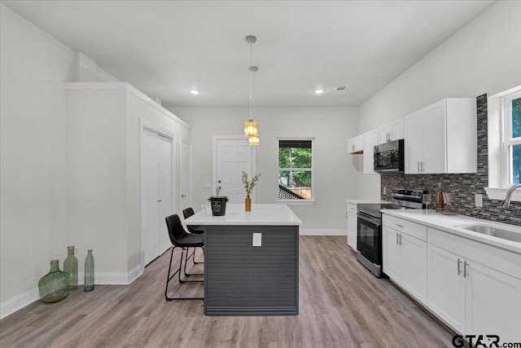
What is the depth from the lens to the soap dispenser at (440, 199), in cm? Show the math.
Edges: (439, 183), (440, 211)
Actual span across the line of sight ≈ 32.4 cm
Span in pixels = √((440 − 439)² + (211 − 183)²) = 28 px
Focal length ≈ 250 px
Depth = focal length × actual span / span in pixels = 250 × 32.4 / 28 = 289.3 cm
